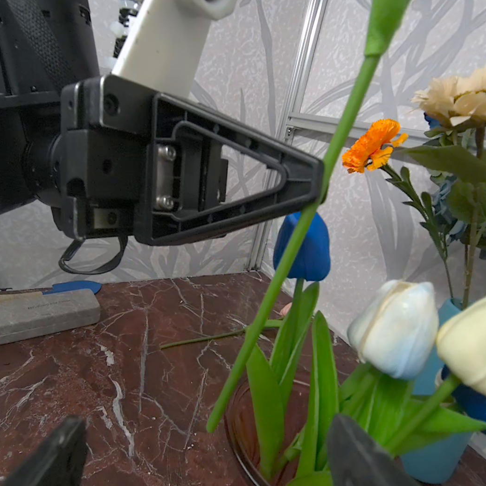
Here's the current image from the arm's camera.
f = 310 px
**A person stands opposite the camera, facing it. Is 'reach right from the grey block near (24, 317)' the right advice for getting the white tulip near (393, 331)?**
No

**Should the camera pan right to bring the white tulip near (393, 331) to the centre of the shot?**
Yes

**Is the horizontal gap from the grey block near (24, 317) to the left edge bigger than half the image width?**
No

